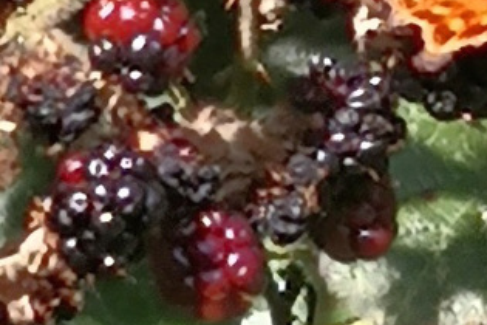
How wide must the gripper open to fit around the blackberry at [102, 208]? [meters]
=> Just about 0.012 m.
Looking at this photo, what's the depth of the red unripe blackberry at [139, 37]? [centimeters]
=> Approximately 27.4 cm.
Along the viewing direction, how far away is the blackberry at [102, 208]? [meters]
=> I'd say 0.269 m.
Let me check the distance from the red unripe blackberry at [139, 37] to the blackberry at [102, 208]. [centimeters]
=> Roughly 1.6 cm.
